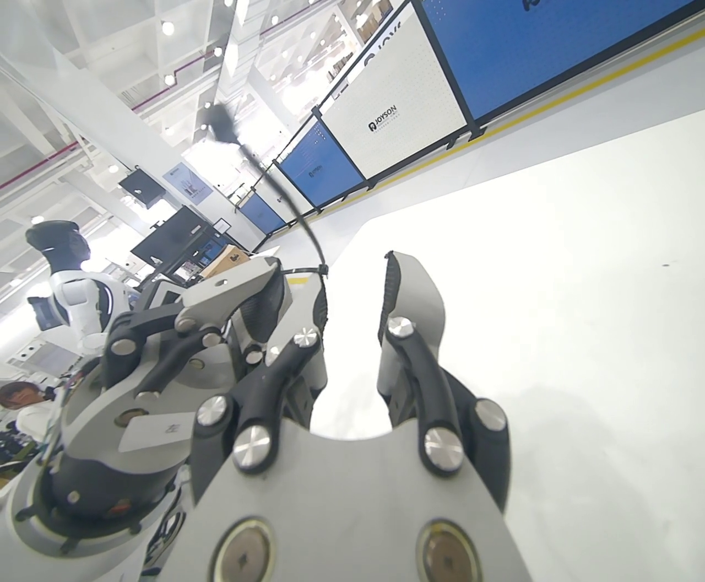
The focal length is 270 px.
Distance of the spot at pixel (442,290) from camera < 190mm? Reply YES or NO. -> NO
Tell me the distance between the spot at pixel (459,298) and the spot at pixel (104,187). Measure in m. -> 9.213m
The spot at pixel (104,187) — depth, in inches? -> 246.6in
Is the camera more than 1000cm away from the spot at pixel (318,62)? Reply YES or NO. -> NO
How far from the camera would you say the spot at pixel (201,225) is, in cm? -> 417.3cm
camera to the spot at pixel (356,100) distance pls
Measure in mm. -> 2349mm
